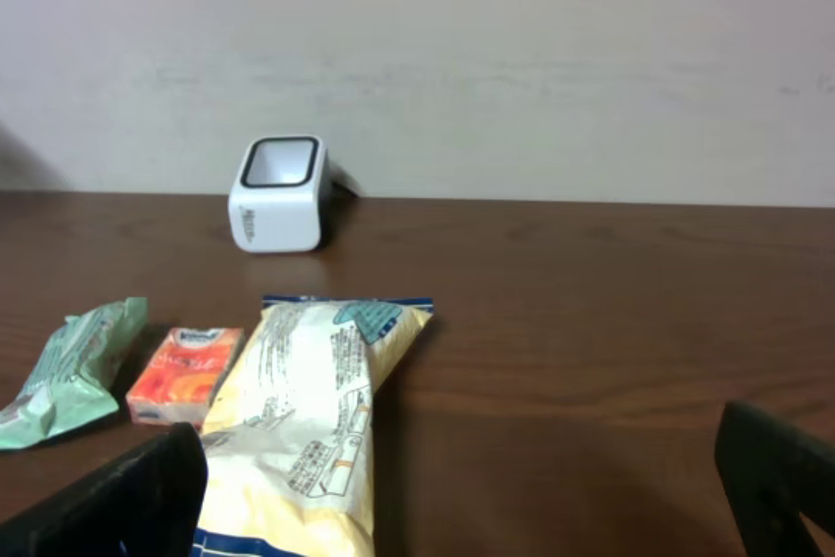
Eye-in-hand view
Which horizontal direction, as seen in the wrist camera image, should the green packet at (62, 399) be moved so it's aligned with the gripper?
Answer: right
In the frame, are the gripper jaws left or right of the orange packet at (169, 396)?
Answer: right
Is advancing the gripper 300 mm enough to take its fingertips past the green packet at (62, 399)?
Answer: Yep
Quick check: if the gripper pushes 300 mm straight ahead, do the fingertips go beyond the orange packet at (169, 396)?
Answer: Yep
